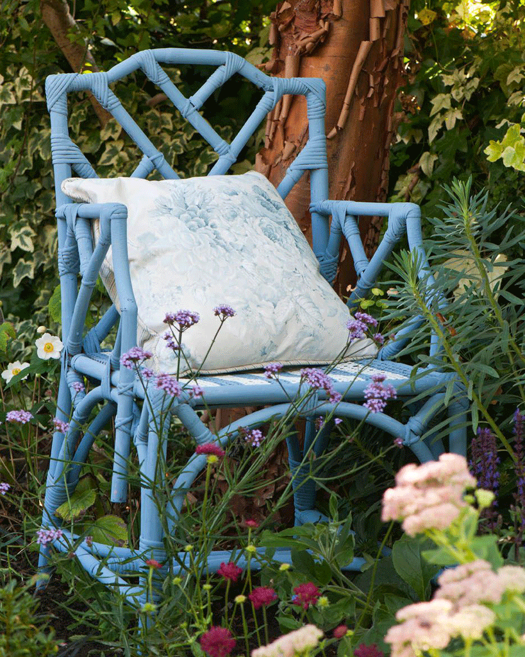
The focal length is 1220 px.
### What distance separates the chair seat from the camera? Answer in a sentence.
The distance from the camera to the chair seat is 1.90 metres.

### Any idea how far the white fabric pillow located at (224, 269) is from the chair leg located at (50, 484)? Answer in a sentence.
The straight-line distance between the white fabric pillow located at (224, 269) and the chair leg located at (50, 484) is 0.52 metres.

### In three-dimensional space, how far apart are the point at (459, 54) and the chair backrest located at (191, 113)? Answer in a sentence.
The chair backrest located at (191, 113) lies at a distance from the point at (459, 54) of about 0.72 metres.

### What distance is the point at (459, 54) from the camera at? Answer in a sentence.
From the lens, the point at (459, 54) is about 2.78 metres away.

